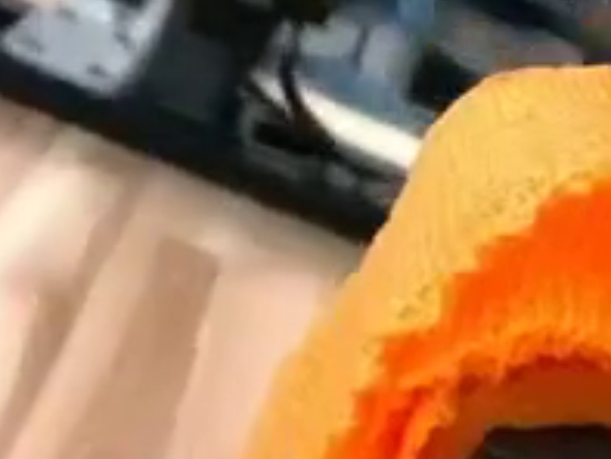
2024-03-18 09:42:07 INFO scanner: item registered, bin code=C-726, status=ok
Operator: Check whether the surface at (7, 44) lies at a greater depth than the orange weave located at (535, 299).
Robot: yes
Operator: From the viewpoint of this shot, is the surface at (91, 401) under 0.85 m away?
Robot: yes
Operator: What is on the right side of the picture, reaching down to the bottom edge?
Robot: It is a piece of ribbed, stretchy-looking fabric in two shades of orange.
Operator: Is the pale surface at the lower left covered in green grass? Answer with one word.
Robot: No
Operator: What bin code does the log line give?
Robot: The log line gives the bin code C-726.
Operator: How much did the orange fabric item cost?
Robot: The photo doesn't show what the orange fabric item cost, so I can't tell.
